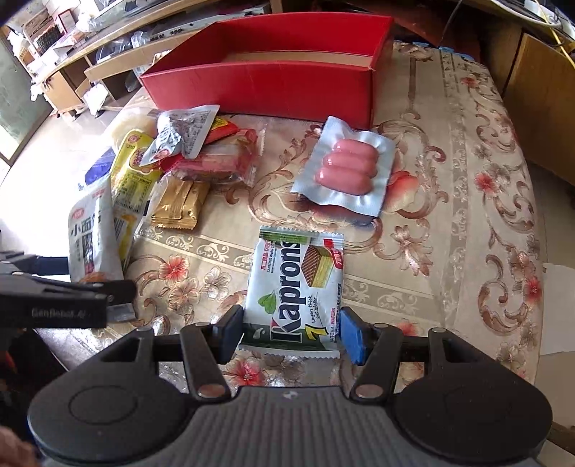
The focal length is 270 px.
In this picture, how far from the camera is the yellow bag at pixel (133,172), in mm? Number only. 213
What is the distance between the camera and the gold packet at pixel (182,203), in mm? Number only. 216
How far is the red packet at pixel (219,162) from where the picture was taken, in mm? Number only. 206
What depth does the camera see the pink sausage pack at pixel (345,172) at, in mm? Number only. 198
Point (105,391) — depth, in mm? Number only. 46
